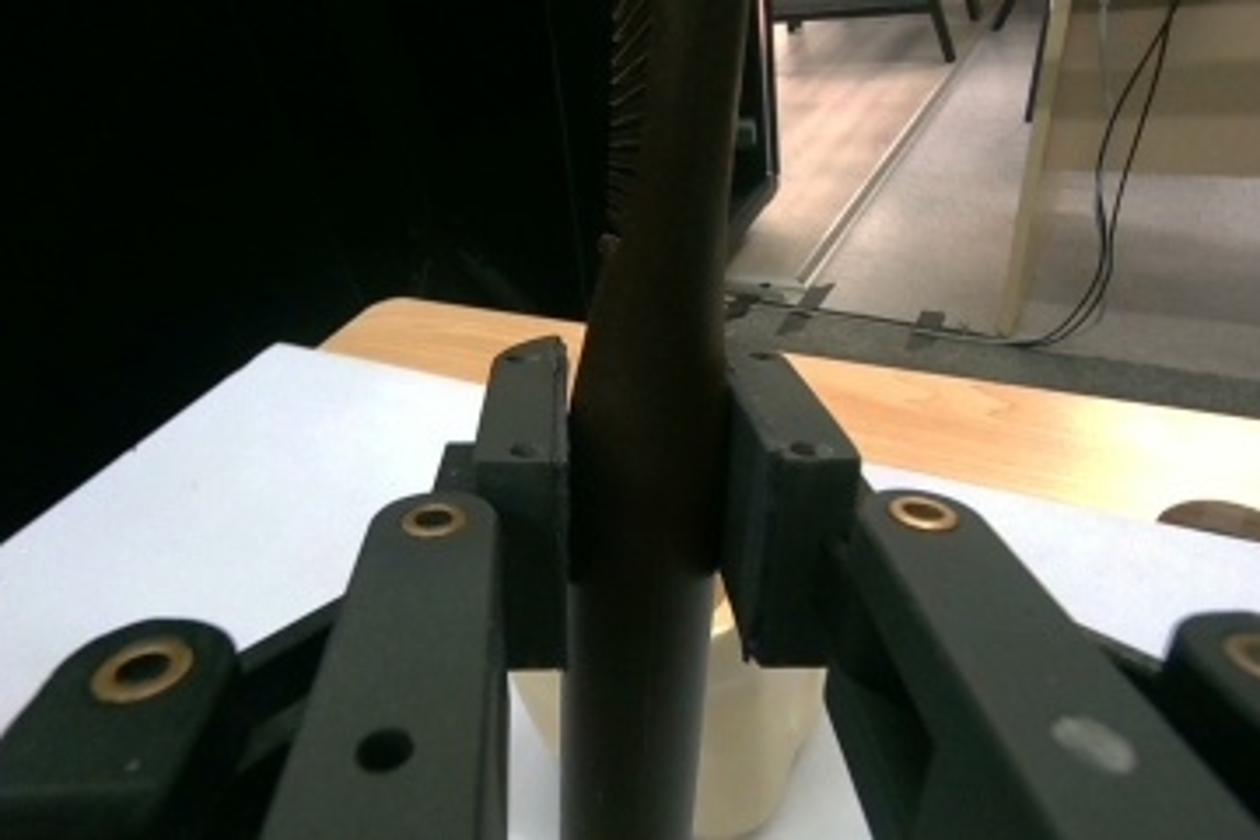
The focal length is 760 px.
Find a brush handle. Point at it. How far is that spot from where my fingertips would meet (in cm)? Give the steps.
Where the fingertips would meet: at (639, 464), depth ≈ 11.2 cm
Brush handle: at (649, 376), depth ≈ 8.6 cm
Forward = object depth - fingertip depth = 8.6 - 11.2 = -2.6 cm
Right of the fingertips ≈ -0.1 cm
Down from the fingertips ≈ -1.1 cm
Straight-line distance = sqrt(forward^2 + right^2 + down^2) = sqrt((-2.6)^2 + (-0.1)^2 + (-1.1)^2) = 2.8 cm
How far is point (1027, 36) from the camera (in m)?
2.75
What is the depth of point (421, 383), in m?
0.47
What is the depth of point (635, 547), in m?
0.09
